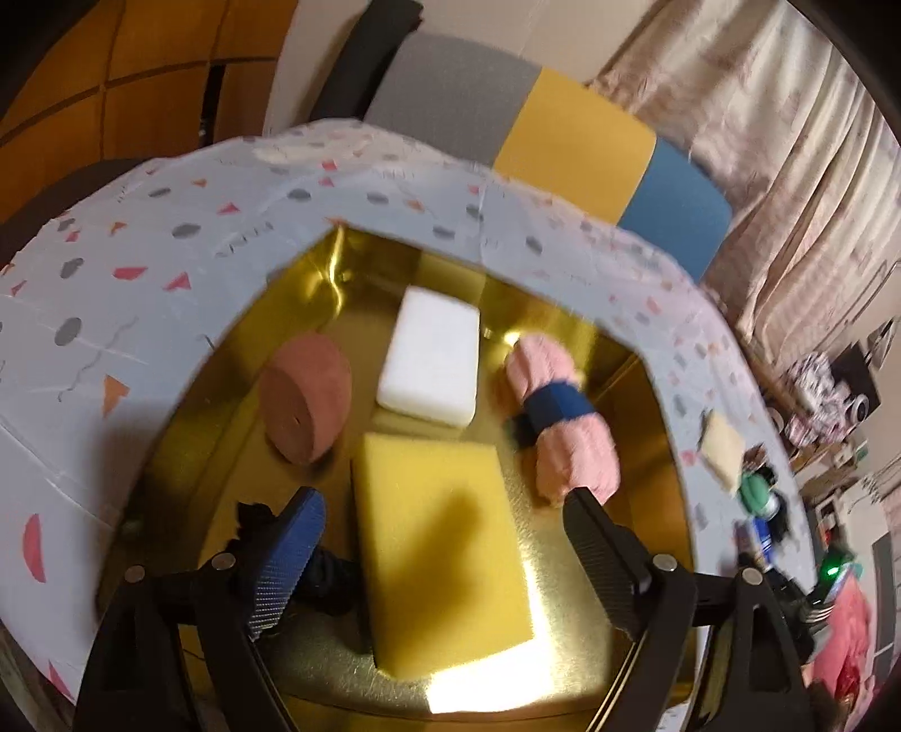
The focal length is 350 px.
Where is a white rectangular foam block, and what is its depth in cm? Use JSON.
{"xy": [433, 357], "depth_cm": 20.6}
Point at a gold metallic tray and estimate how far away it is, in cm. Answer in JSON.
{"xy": [647, 507], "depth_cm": 20.1}
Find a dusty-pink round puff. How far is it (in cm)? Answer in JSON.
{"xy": [304, 388], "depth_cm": 13.9}
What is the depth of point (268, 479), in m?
0.153
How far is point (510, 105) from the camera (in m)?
0.641
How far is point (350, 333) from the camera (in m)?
0.229
